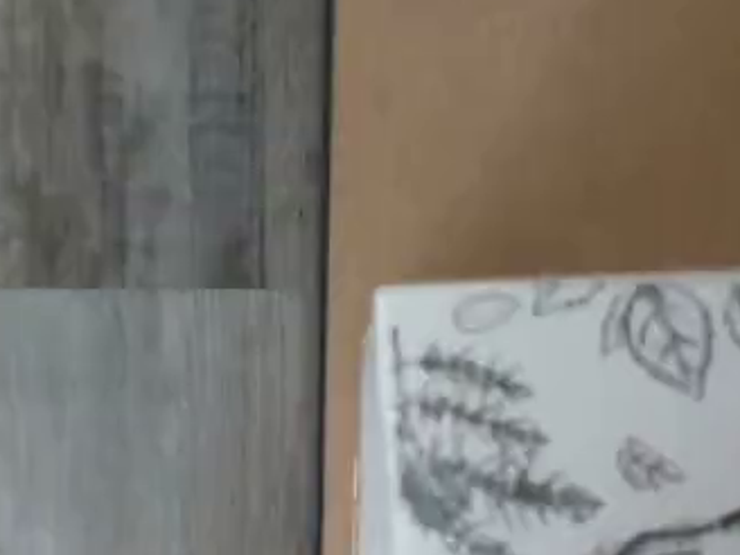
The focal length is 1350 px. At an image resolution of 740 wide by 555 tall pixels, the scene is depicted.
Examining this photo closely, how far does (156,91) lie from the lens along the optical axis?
1.221ft

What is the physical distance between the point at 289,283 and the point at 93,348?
0.056 meters

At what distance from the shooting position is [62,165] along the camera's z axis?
1.213 feet

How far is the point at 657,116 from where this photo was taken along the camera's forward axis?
30.2cm

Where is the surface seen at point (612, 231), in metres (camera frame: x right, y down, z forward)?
(0.053, -0.010, 0.300)

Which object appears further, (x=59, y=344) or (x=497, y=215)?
(x=59, y=344)

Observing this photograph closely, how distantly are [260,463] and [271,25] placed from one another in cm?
12.0

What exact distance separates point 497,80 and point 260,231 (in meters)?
0.097

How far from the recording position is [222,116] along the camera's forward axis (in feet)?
1.223

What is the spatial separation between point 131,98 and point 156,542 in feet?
0.397

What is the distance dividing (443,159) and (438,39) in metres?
0.026

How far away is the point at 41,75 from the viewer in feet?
1.217

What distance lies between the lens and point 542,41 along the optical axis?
302mm

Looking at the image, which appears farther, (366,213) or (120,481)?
(120,481)

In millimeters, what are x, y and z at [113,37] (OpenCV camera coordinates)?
(-70, -65, 373)

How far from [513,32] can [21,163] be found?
0.476 feet

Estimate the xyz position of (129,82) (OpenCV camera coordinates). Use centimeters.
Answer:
(-6.6, -5.3, 37.2)

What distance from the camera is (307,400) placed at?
0.370 metres

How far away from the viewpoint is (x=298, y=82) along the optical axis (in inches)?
14.74

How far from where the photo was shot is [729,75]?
0.992 ft
